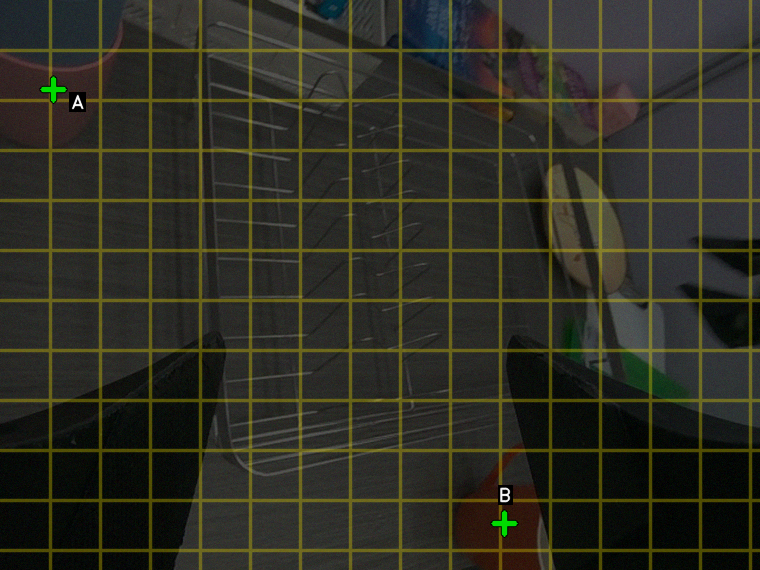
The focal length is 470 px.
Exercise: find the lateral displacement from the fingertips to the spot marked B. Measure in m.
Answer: 0.103 meters right
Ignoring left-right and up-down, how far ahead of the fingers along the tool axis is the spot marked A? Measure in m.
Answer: 0.155 meters
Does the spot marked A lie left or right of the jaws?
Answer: left
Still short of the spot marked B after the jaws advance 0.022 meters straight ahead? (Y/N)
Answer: N
